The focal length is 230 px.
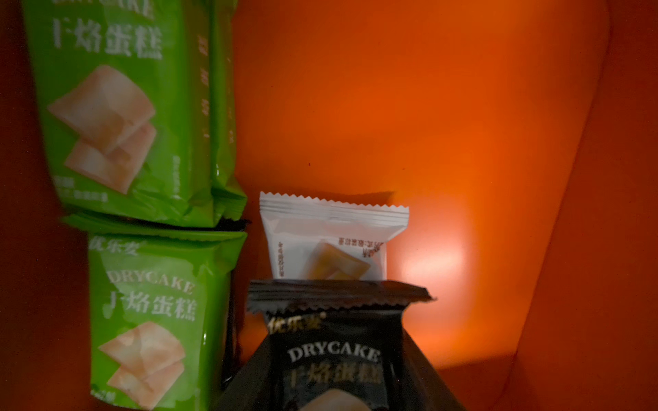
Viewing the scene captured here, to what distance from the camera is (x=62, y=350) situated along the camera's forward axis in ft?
0.259

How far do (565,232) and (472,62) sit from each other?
0.073m

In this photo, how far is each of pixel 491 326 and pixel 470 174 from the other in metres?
0.068

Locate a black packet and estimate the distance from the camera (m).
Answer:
(334, 377), 0.066 m

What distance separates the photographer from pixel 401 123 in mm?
91

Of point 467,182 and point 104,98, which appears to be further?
point 467,182

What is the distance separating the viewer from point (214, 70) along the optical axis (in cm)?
7.3

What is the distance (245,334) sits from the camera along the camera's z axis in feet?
0.366

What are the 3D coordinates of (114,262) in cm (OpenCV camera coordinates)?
(-6.9, 1.6, 7.3)

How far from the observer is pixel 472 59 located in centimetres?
8.5

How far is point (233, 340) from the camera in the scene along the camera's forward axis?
0.332 ft

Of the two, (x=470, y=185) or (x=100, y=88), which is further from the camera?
(x=470, y=185)

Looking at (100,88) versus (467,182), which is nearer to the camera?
(100,88)

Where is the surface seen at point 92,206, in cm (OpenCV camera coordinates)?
(-7.3, 0.0, 7.0)

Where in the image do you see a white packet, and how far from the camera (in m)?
(330,242), 0.090 m

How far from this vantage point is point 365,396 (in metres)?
0.066

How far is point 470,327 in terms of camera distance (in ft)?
0.355

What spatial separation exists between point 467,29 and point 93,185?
0.434 ft

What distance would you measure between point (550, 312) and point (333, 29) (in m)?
0.136
